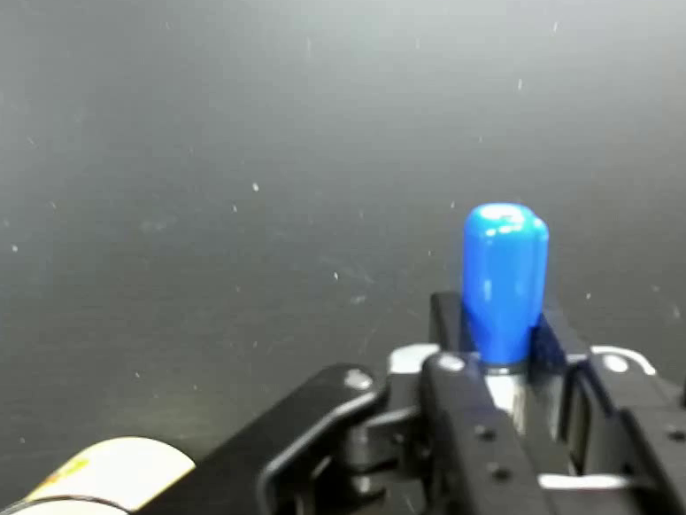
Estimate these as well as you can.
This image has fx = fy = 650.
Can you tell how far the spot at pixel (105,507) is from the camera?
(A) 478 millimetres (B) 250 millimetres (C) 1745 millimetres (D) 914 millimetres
(B)
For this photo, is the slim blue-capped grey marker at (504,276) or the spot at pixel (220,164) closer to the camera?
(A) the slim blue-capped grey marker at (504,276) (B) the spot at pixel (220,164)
(A)
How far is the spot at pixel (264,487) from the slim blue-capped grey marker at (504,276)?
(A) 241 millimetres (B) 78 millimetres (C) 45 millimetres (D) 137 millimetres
(B)
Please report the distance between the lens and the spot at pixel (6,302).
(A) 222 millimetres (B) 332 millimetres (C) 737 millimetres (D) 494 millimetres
(B)
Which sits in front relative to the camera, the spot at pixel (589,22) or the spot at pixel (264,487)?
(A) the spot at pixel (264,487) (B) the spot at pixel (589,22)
(A)
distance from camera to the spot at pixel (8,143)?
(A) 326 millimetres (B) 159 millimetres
(A)
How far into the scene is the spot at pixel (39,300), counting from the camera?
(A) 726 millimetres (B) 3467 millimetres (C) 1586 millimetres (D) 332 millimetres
(D)
